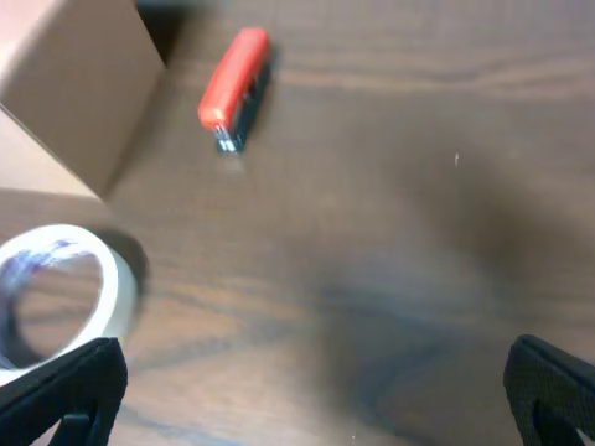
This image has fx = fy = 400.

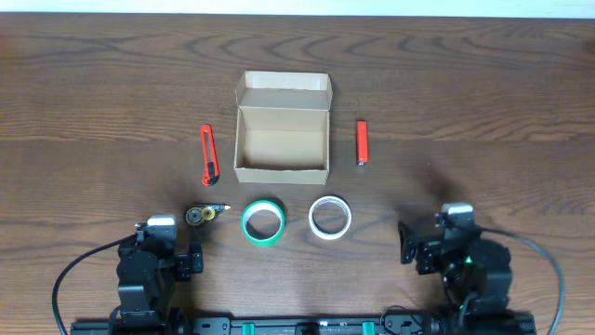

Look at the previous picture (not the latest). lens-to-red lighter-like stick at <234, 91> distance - 0.27 m
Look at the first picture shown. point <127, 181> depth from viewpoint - 0.29 m
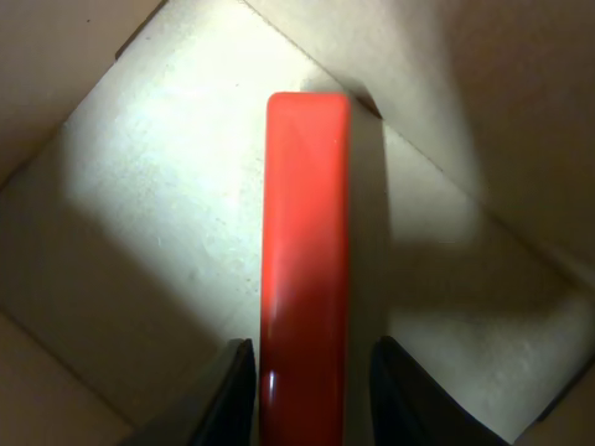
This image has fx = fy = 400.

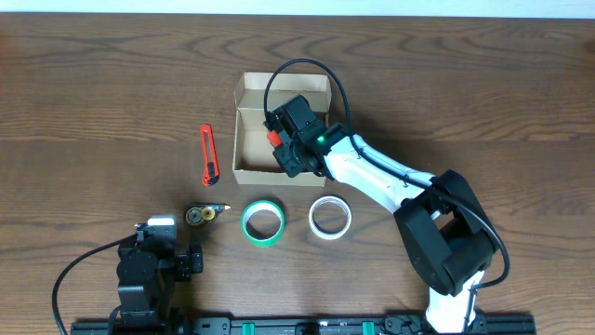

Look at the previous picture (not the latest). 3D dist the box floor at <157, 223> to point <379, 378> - 0.09 m
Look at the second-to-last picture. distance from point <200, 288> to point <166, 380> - 0.03 m
